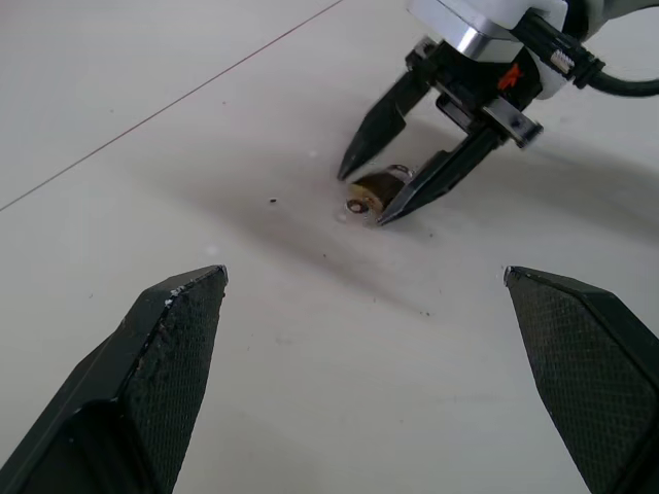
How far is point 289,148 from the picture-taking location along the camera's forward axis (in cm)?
24.8

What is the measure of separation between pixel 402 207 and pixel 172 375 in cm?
16.5

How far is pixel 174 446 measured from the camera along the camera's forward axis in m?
0.070

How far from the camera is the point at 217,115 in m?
0.261

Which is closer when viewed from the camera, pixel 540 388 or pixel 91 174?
pixel 540 388

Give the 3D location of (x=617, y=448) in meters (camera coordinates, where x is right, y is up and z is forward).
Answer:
(0.046, -0.031, 0.063)

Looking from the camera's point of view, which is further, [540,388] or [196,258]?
[196,258]

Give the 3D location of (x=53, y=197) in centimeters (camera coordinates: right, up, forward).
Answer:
(-14.6, 2.8, 21.2)

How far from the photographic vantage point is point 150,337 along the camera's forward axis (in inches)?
2.54

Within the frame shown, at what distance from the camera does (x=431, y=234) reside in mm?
221

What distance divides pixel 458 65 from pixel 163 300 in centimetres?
18.3

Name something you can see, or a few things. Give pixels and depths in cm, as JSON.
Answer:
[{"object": "padlock", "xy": [375, 189], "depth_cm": 22.6}]

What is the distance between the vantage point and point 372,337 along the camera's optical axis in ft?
0.602

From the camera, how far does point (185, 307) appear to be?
3.00 inches

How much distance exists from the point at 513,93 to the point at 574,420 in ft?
0.554

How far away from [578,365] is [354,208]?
16.3cm

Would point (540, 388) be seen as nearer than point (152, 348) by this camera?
No

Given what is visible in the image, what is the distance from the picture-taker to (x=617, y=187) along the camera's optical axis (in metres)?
0.261
